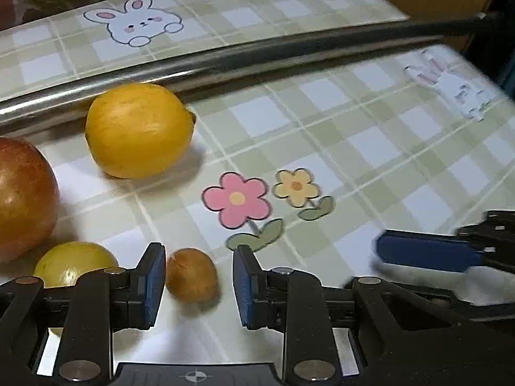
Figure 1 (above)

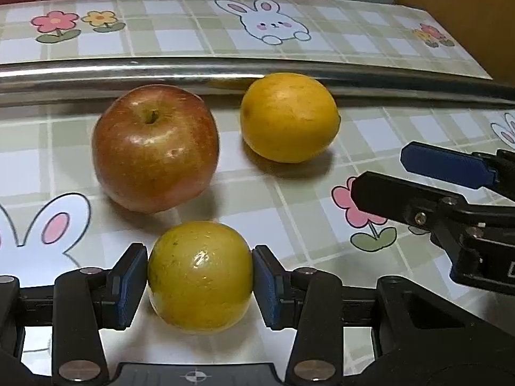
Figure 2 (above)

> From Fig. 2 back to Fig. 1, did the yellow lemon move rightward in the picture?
no
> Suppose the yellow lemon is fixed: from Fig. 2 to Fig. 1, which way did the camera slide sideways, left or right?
right
